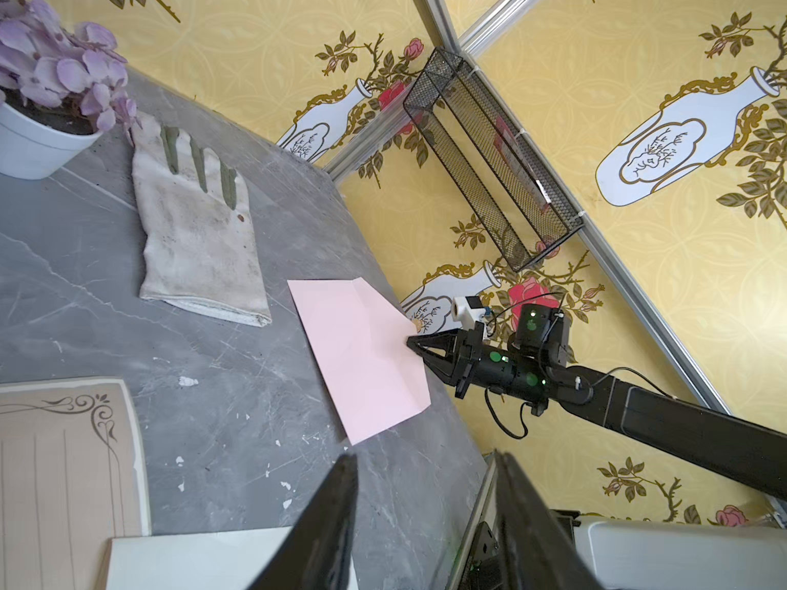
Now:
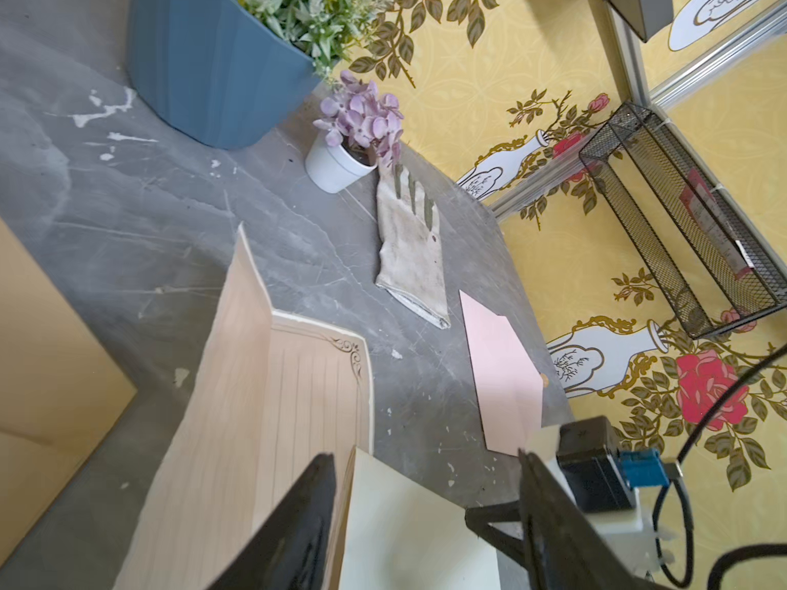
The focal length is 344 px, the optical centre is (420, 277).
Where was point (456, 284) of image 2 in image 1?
[281, 266]
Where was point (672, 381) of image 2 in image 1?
[507, 311]
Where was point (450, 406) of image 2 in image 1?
[280, 415]
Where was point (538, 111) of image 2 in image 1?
[352, 57]
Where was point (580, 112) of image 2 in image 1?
[397, 59]
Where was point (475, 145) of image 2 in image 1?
[287, 98]
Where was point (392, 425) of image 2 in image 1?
[186, 477]
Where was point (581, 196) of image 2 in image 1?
[413, 149]
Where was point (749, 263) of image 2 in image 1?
[547, 199]
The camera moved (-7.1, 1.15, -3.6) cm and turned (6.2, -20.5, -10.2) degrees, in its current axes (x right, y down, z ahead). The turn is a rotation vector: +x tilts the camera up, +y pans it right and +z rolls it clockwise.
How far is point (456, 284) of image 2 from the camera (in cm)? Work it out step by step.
Match in image 1: (281, 266)
Lens distortion: small
Without the rotation = (281, 266) rotated by (-6.2, 20.5, 10.2) degrees = (411, 291)
Parallax in x = 411 - 456 = -45 px
Pixels from centre = 411 - 420 = -9 px
Depth = (focal length * move right - pixels from centre * move ahead) / parallax = (344 * (-7.1) - (-9) * (-3.6)) / (-45) = (-2442.4 - 32.4) / (-45) = -2474.8 / (-45) = 55.0 cm
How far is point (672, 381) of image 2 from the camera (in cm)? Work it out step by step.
Match in image 1: (507, 311)
Lens distortion: small
Without the rotation = (507, 311) rotated by (-6.2, 20.5, 10.2) degrees = (648, 389)
Parallax in x = 648 - 672 = -24 px
Pixels from centre = 648 - 420 = 228 px
Depth = (focal length * move right - pixels from centre * move ahead) / parallax = (344 * (-7.1) - 228 * (-3.6)) / (-24) = (-2442.4 - (-820.8)) / (-24) = -1621.6 / (-24) = 67.6 cm
